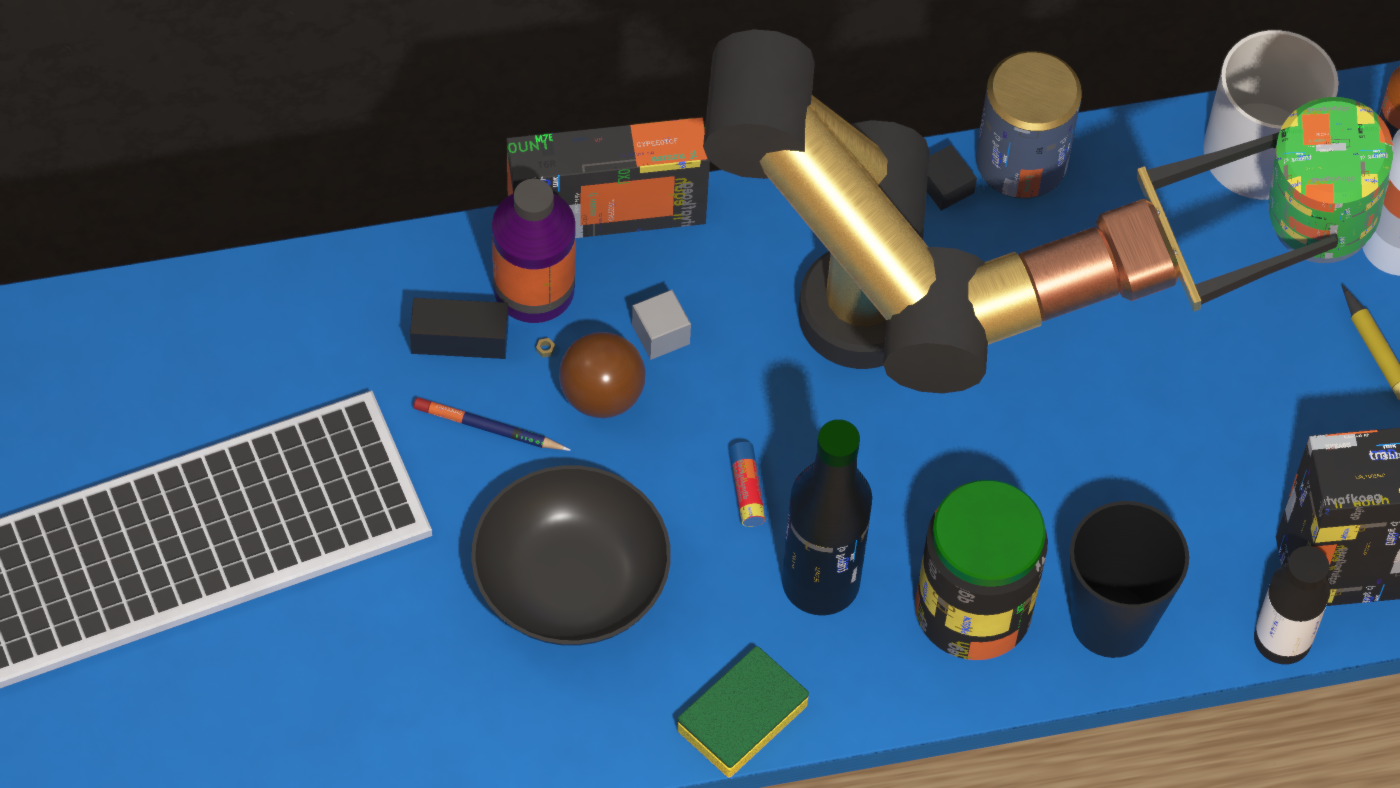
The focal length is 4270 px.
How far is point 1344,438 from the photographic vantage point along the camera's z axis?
313.4 centimetres

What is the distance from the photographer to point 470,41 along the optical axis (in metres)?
3.792

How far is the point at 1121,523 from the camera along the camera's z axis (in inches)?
125.33

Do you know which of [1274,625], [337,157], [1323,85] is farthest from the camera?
[337,157]

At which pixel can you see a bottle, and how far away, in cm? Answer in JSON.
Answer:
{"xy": [534, 253], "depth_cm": 326.4}

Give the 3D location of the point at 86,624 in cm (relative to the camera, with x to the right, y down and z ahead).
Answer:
(-45.9, 17.2, 319.7)

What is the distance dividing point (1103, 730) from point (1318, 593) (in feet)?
2.560

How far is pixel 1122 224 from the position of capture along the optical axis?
3.118 metres

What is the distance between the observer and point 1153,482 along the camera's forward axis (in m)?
3.301

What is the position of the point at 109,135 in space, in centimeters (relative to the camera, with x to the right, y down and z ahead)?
(-52.6, -23.0, 380.5)

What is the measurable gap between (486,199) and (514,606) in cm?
88.5

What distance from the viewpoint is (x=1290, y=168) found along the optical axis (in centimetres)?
307.4

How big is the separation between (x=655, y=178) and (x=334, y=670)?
46.1 centimetres

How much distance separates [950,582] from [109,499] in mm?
646

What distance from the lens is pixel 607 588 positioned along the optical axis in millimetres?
3239

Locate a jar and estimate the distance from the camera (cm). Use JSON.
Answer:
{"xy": [1330, 176], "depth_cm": 306.9}

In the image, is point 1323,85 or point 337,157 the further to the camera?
point 337,157

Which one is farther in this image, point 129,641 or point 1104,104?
point 1104,104

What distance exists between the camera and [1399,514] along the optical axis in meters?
3.127
